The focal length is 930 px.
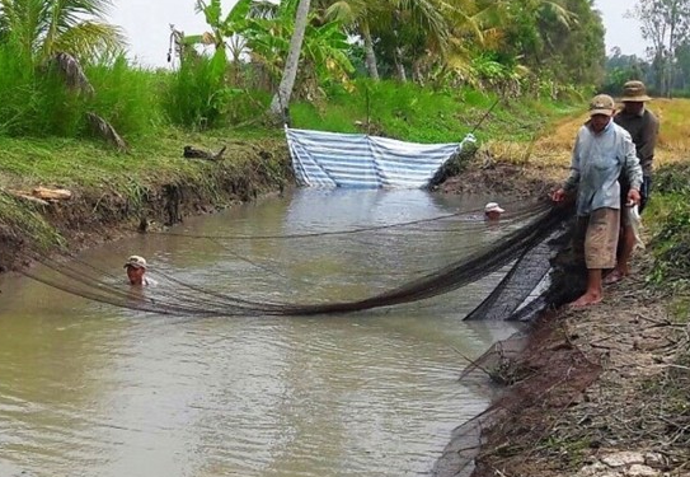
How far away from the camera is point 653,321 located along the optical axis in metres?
5.75

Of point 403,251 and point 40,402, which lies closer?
point 40,402

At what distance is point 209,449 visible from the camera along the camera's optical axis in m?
4.71

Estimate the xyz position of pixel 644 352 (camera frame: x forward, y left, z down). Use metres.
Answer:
(5.15, -1.66, 0.63)

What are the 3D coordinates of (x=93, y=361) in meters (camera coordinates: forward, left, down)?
(6.05, 1.62, 0.79)

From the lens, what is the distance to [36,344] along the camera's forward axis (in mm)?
6362

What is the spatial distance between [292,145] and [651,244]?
9171 millimetres

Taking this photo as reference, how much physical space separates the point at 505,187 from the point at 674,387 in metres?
11.4

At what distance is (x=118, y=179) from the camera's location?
10256mm

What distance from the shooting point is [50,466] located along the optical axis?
4.43 metres

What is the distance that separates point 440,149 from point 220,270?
907cm

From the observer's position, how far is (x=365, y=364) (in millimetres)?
6160

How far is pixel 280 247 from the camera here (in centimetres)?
1019

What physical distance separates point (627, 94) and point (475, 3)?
2448cm

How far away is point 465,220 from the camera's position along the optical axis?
33.8 feet

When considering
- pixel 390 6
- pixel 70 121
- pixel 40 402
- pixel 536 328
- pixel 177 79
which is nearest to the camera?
pixel 40 402

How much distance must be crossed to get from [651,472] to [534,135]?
18.8 metres

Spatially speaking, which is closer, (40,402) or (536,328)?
(40,402)

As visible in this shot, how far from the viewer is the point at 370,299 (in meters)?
6.85

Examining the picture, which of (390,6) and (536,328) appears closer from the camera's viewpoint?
(536,328)

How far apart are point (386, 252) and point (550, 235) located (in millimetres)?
3070

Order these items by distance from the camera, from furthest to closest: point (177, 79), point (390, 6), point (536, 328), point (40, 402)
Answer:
point (390, 6), point (177, 79), point (536, 328), point (40, 402)

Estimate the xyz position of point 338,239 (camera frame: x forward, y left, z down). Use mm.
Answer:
(10528, 71, 14)
